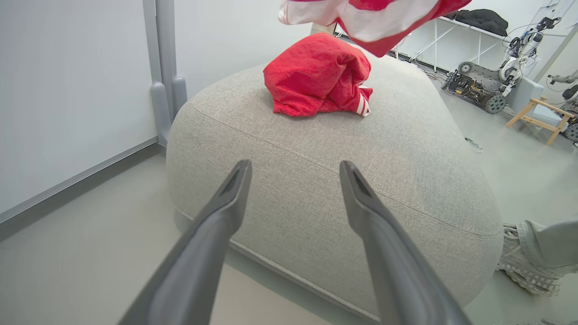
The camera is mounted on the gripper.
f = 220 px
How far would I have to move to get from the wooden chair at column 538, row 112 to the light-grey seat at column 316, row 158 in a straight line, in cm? About 289.6cm apart.
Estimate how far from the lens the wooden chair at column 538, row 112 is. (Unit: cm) About 198.2cm from the camera.
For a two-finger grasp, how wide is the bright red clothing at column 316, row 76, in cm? Best guess: 16.4cm.
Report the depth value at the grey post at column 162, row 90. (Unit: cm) 56.6cm from the camera.
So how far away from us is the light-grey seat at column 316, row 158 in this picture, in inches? The depth is 11.9in.
